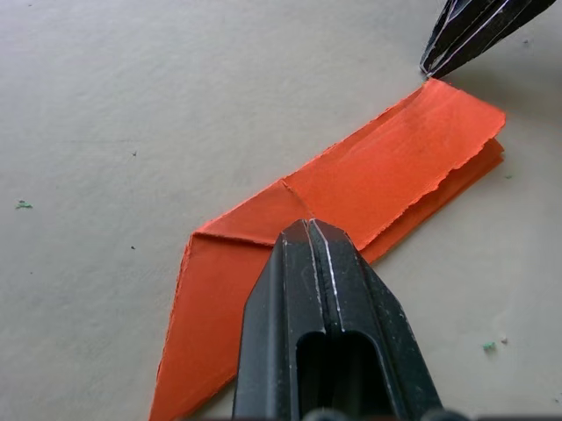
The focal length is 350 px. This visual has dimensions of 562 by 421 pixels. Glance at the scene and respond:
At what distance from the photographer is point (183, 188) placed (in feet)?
0.368

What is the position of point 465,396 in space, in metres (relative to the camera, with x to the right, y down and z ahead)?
(0.050, 0.051, 0.092)

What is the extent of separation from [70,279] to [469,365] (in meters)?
0.115

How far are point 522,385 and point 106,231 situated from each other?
0.127 meters

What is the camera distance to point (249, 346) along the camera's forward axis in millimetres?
60

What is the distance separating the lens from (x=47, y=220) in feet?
0.340

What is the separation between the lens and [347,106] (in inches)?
5.28

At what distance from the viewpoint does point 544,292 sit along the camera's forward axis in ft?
0.351

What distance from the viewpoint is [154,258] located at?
0.101m

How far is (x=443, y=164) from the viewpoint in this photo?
0.122 meters

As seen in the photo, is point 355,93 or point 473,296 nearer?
point 473,296

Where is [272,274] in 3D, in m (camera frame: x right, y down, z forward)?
(-0.002, 0.014, 0.073)

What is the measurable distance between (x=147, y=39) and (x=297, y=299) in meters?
0.130

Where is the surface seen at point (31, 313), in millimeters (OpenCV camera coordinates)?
(-67, 28, 92)

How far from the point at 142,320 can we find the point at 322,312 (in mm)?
57

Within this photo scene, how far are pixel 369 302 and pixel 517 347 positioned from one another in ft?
0.221

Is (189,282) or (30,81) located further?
(30,81)

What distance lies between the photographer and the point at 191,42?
0.465 feet

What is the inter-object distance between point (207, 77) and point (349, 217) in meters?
0.077

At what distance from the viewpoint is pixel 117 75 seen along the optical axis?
131 mm

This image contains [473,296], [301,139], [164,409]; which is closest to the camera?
[164,409]

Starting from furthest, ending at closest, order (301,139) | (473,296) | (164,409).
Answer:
(301,139)
(473,296)
(164,409)

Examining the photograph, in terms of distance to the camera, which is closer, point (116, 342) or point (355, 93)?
point (116, 342)
